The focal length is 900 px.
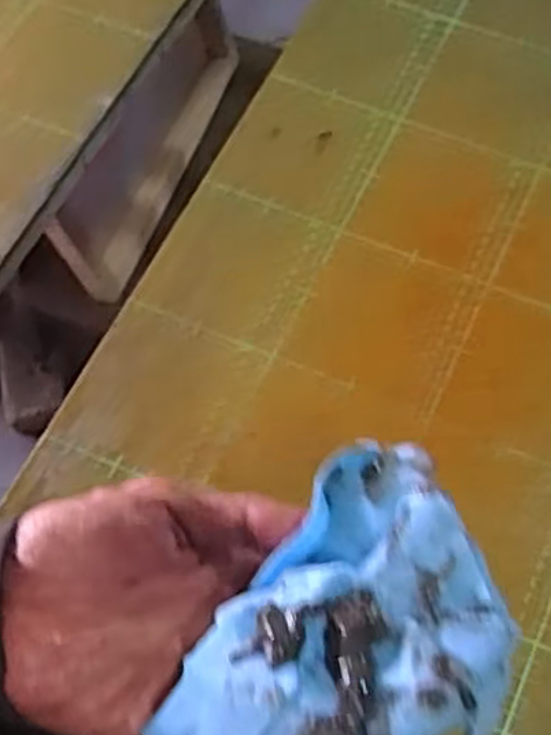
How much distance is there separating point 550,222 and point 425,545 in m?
0.349

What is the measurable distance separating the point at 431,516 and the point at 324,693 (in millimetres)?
68

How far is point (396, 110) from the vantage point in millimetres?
616

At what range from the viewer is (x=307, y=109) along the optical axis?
62.8 centimetres

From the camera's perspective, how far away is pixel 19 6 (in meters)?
0.683

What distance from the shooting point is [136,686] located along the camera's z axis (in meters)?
0.293

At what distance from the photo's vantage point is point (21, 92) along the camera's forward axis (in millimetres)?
639

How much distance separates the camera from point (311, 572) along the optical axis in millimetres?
272

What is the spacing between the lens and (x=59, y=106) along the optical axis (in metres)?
0.626

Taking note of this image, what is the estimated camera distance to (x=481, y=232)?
1.872ft

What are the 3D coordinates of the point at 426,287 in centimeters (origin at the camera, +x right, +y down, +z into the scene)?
(9.4, -4.7, 55.5)

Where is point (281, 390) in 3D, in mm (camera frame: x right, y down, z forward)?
(5, 15, 534)

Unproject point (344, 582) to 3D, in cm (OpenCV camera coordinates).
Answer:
(2.1, 6.6, 26.9)

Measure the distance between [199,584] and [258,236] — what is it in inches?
12.17

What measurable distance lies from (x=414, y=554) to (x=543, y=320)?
0.981 feet

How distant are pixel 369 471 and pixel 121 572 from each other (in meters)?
0.090

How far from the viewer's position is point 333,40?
2.131 ft

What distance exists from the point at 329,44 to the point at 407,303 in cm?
21.0
